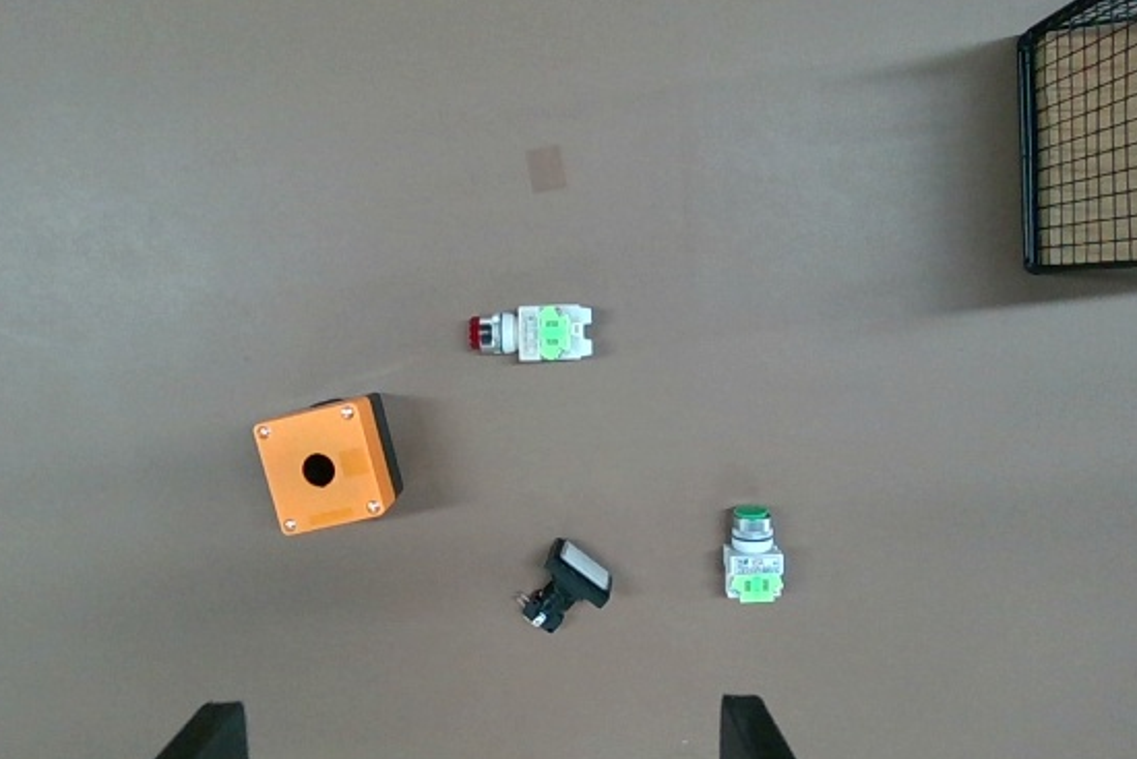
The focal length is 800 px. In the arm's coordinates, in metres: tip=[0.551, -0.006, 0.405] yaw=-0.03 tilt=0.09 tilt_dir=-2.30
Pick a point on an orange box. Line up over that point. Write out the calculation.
Orange box: at (329, 453)
Where the gripper would land: (557, 408)
Offset right in the image ≈ -0.145 m
Offset up in the image ≈ -0.017 m
Image right, in the arm's axes = (cos(yaw), sin(yaw)) = (cos(-0.03), sin(-0.03)) = (1.000, -0.030)
Image up, in the arm's axes = (-sin(yaw), cos(yaw)) = (0.030, 1.000)
Move = offset right * image right + offset up * image up = -0.145 * (1.000, -0.030) + (-0.017) * (0.030, 1.000) = (-0.146, -0.013) m
New position = tip + move = (0.551, -0.006) + (-0.146, -0.013) = (0.405, -0.019) m
Length of the move = sqrt((-0.146)^2 + (-0.013)^2) = 0.147 m
Lined up before the move (within 0.02 m)? 0.147 >= 0.02, so no
